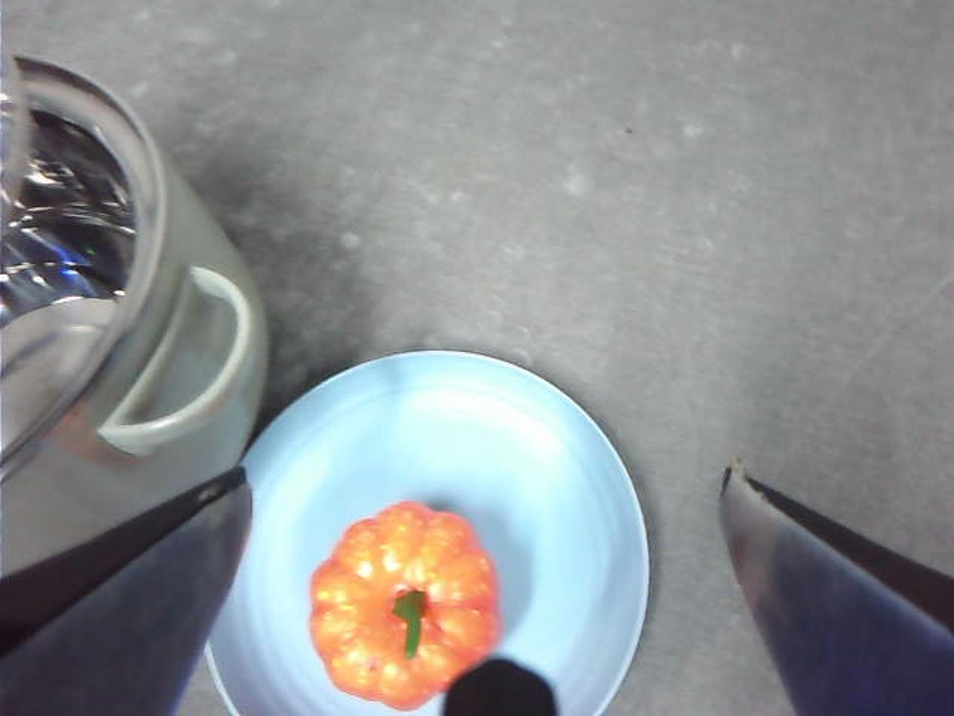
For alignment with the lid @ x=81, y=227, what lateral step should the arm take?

21.2 cm left

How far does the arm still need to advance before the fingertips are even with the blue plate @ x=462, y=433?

19.5 cm

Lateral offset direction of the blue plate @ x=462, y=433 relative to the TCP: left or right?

left

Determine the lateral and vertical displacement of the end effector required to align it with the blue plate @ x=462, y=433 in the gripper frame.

1.3 cm left / 9.1 cm down

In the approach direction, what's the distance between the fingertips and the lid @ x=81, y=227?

23.7 cm

